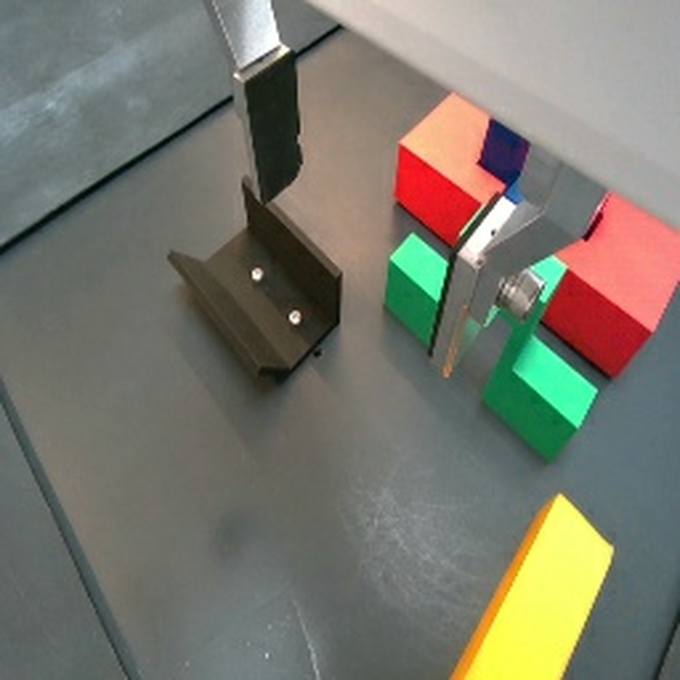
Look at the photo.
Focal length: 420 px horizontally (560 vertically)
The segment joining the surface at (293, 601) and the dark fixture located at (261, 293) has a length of 0.19 metres.
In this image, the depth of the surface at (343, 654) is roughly 0.25 metres.
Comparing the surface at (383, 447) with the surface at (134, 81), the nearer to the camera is the surface at (383, 447).
